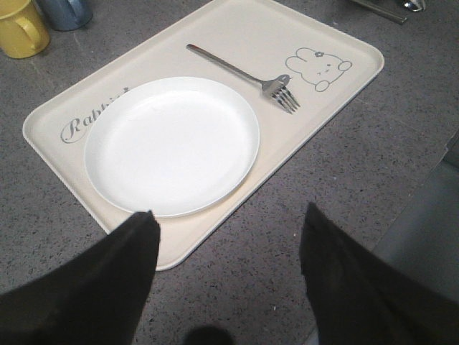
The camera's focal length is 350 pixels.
Operator: Quick check: width of the round white plate? Tell me briefly.
Robot: Roughly 182 millimeters.
Operator: What's the distance between the round white plate at (171, 147) and the yellow cup at (24, 36)? Tell me briefly.
Robot: Just about 272 millimeters.
Operator: Report the point-to-point distance between the blue cup at (66, 14) and the tray at (330, 65). Tell me briefly.
Robot: Around 377 millimeters, point to point.
Operator: Between the yellow cup at (24, 36) and the round white plate, what's closest to the camera? Tell me briefly.
Robot: The round white plate is nearer.
